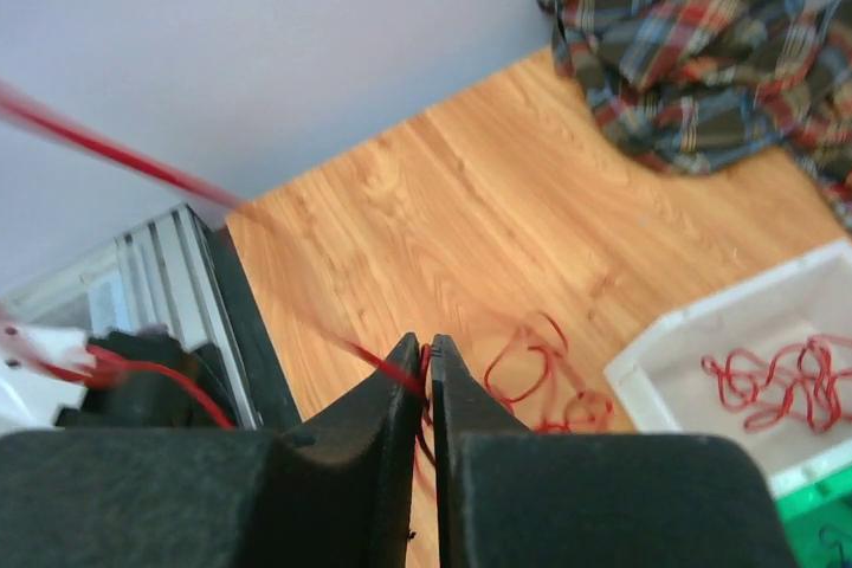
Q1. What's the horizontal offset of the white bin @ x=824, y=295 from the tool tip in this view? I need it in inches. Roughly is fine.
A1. 11 inches right

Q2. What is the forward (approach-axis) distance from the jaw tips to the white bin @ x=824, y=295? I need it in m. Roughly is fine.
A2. 0.15 metres

